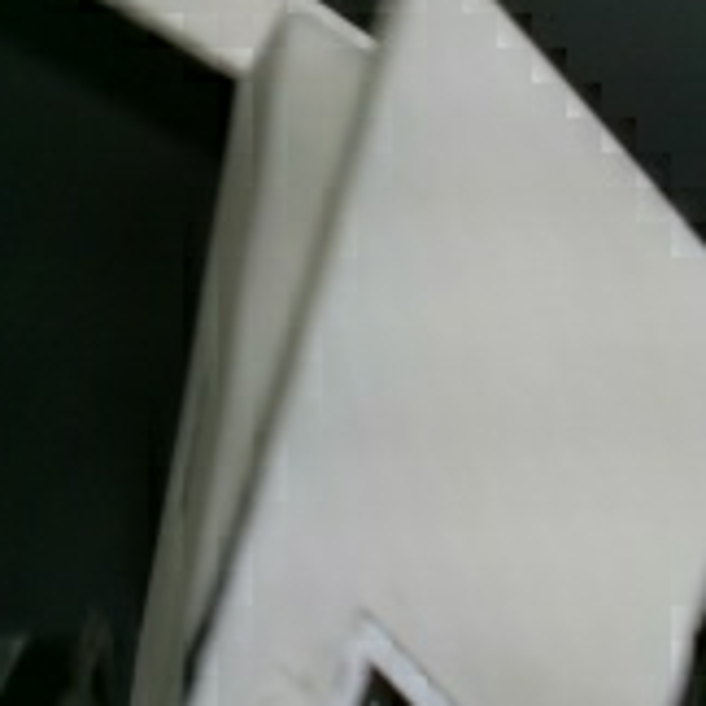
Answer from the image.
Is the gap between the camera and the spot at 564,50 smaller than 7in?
Nope
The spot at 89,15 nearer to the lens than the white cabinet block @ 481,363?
Nope
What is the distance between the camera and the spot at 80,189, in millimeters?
It's about 235mm away.
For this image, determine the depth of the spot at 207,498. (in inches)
4.5in or so.
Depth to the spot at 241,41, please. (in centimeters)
Approximately 21.5cm.
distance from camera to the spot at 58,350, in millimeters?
It's about 239mm away.
